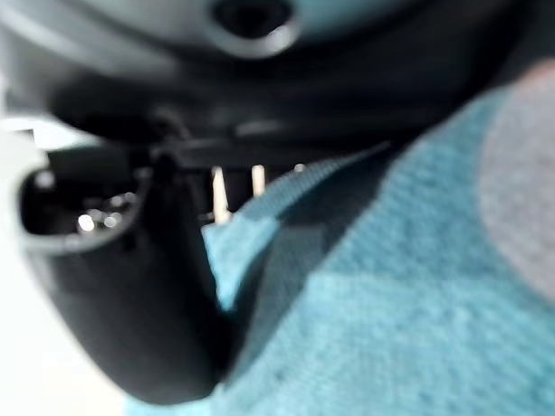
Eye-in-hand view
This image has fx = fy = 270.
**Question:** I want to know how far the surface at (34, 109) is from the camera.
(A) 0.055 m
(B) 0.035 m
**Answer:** (A)

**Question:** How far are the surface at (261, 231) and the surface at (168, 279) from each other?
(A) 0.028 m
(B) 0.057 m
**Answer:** (A)

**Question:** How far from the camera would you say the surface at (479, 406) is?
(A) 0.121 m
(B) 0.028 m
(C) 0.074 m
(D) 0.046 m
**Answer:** (D)

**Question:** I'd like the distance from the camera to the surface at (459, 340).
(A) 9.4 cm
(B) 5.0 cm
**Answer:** (B)

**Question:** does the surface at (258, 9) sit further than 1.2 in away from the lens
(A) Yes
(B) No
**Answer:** (A)

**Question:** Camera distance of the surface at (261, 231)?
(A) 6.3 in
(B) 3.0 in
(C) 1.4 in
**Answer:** (B)

